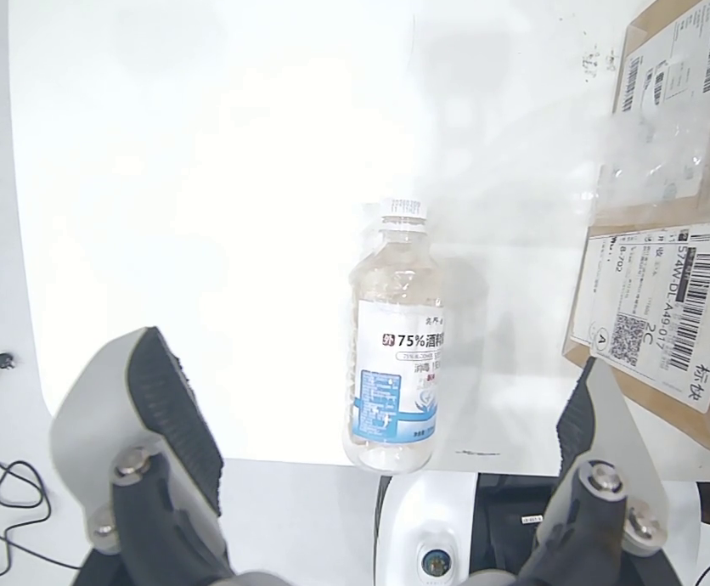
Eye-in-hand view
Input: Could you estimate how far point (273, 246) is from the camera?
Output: 307 mm
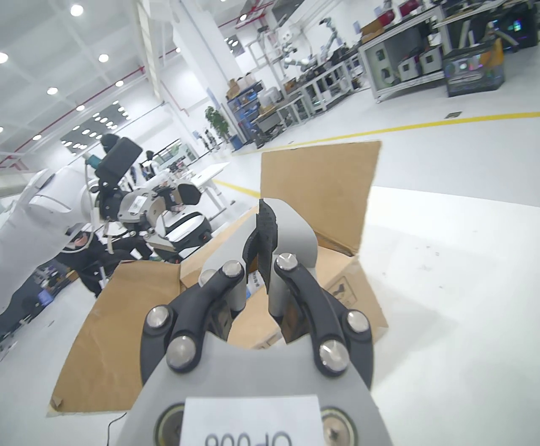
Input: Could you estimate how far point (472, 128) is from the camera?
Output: 1483 mm
